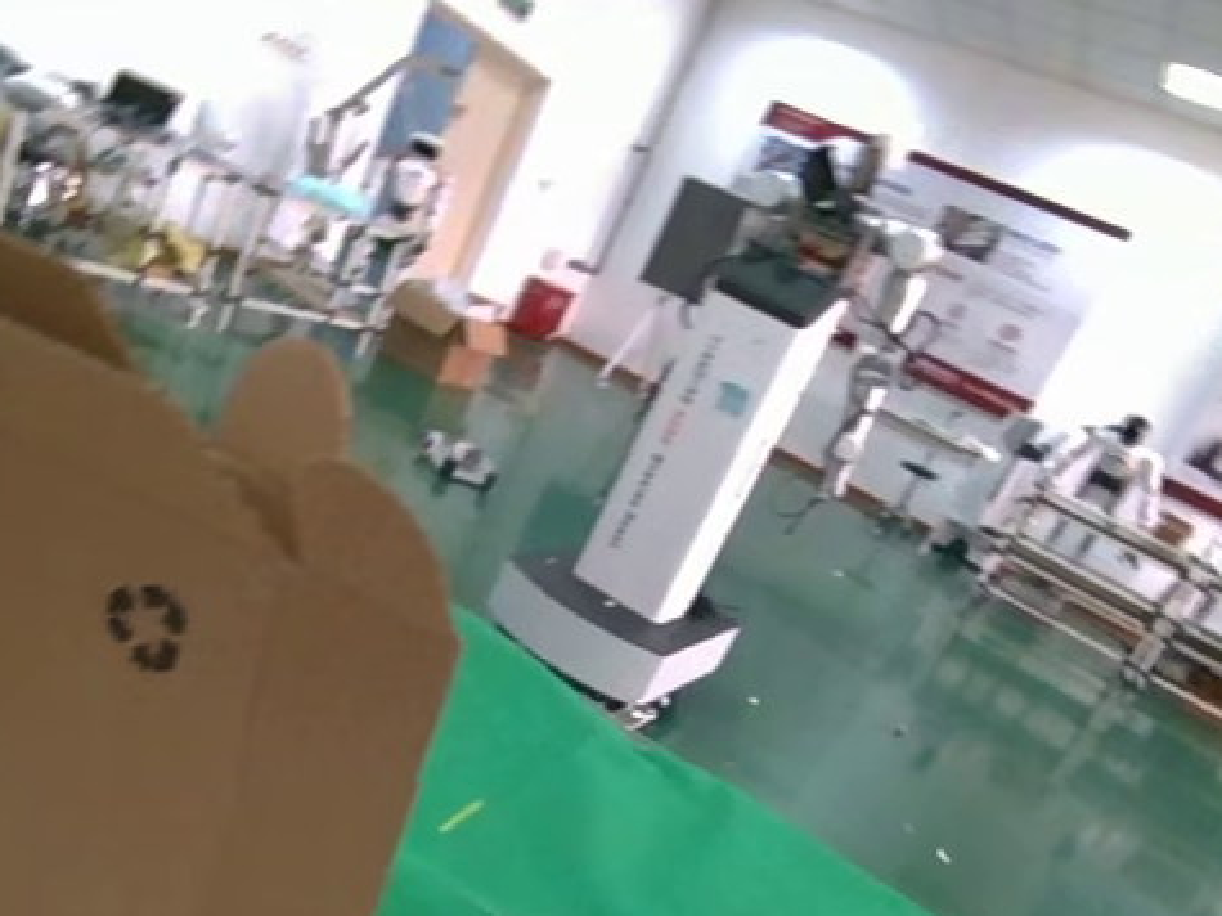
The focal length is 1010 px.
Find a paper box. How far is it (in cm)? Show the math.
Pixel: (433, 338)
Opposite edges: (393, 312), (492, 361)
Span in the image = √((492 - 393)² + (361 - 312)²) = 110 px
True span ≈ 56.6 cm
Depth = focal length · true span / span in the image = 1010 · 56.6 / 110 = 519.7 cm
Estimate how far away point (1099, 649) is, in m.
5.71
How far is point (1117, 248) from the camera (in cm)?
575.7
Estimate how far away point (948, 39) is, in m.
6.04
